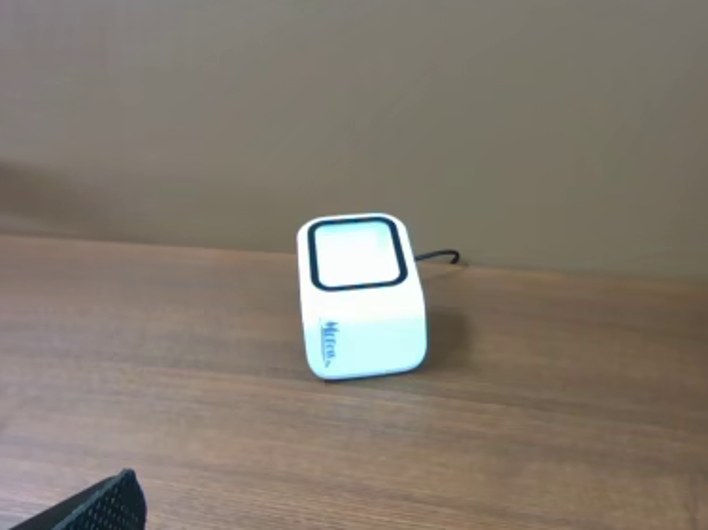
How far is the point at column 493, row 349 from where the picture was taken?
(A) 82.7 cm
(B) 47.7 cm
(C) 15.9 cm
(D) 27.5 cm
B
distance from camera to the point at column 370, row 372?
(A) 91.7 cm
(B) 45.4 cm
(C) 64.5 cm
B
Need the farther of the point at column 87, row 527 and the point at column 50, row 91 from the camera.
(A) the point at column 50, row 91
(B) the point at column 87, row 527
A
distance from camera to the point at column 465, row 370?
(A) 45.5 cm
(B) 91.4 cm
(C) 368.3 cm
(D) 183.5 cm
A
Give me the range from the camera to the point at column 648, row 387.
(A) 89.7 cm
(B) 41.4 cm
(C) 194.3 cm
B
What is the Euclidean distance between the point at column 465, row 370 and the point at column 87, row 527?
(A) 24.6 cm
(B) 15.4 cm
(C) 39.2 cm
C
